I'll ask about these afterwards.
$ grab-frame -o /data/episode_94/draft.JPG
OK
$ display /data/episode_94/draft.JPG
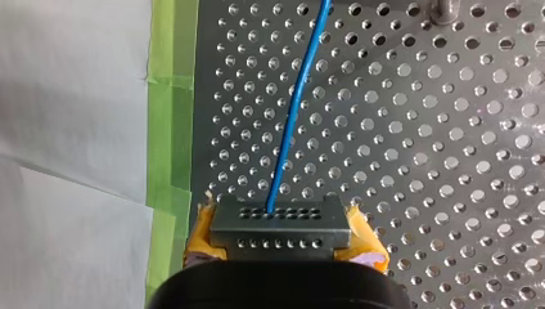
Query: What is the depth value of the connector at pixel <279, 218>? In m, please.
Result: 0.123 m.
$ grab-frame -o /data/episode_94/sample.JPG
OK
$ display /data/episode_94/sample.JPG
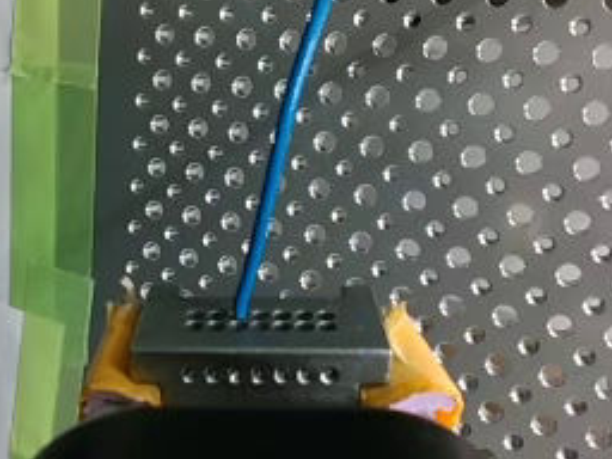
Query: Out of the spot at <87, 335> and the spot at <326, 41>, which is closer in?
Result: The spot at <326, 41>.
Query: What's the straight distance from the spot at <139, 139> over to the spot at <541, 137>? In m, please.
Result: 0.174 m.
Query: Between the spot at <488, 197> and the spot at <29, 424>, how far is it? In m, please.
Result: 0.262 m.
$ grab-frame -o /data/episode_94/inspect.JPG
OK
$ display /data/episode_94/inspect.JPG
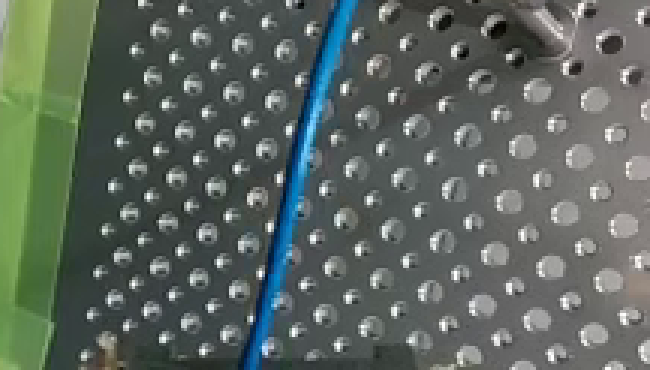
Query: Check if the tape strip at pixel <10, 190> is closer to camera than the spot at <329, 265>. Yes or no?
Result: No.
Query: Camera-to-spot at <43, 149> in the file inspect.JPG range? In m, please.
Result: 0.414 m.
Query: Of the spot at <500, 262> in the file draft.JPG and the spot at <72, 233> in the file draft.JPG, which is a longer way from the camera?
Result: The spot at <72, 233> in the file draft.JPG.
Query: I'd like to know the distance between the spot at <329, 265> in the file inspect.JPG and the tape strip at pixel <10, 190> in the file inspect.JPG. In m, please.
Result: 0.163 m.
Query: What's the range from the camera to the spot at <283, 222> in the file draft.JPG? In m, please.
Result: 0.120 m.
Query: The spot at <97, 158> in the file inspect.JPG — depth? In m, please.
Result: 0.404 m.
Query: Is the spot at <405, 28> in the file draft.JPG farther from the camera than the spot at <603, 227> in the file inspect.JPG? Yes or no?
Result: No.
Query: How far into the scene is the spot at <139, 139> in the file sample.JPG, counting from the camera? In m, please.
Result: 0.332 m.
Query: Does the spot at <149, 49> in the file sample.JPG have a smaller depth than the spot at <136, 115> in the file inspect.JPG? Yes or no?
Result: Yes.
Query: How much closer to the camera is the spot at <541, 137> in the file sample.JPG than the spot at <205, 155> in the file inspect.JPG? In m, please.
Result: 0.107 m.
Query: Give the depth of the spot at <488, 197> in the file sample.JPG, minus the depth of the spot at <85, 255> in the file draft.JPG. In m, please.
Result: -0.148 m.
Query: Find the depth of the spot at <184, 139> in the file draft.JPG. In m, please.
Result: 0.352 m.
